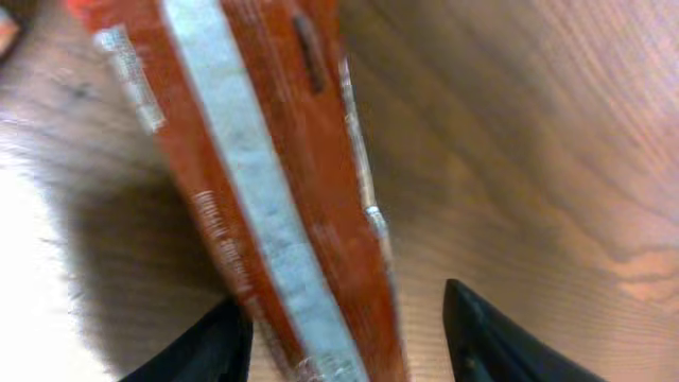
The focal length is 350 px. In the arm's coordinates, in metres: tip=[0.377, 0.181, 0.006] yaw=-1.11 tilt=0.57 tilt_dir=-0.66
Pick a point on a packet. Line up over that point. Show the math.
Packet: pixel (229, 65)
Where the gripper would land: (312, 293)
Error right in the image: about -0.027 m
Error up in the image: about 0.063 m
Image right, in the arm's axes = (cos(yaw), sin(yaw)) = (cos(-1.11), sin(-1.11)) = (0.445, -0.896)
Image up, in the arm's axes = (-sin(yaw), cos(yaw)) = (0.896, 0.445)
Move = error right * image right + error up * image up = -0.027 * (0.445, -0.896) + 0.063 * (0.896, 0.445) = (0.044, 0.052) m
Goal = tip + move = (0.377, 0.181) + (0.044, 0.052) = (0.421, 0.233) m
Length of the move = sqrt(0.044^2 + 0.052^2) = 0.068 m
Lined up before moving (within 0.02 m)? 0.068 >= 0.02, so no
